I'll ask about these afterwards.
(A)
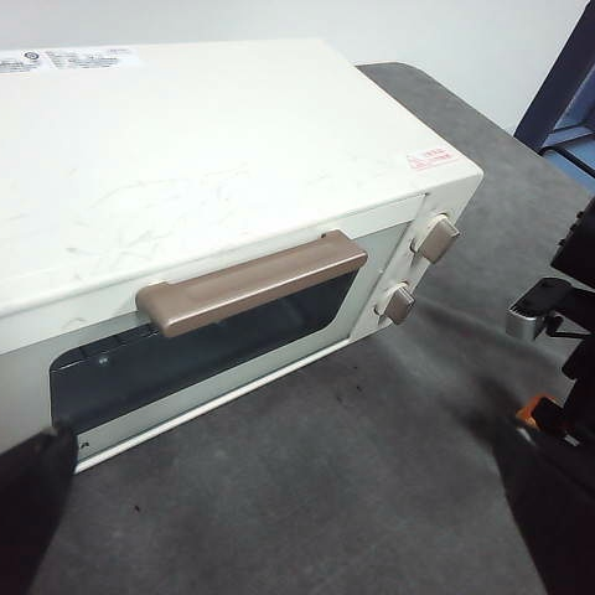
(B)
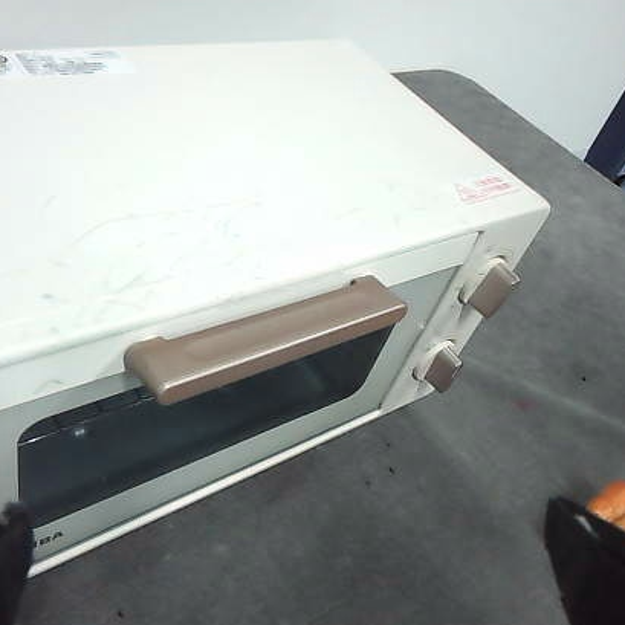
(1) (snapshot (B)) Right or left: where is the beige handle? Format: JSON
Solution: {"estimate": "left"}
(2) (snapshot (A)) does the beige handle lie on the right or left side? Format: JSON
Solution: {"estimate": "left"}
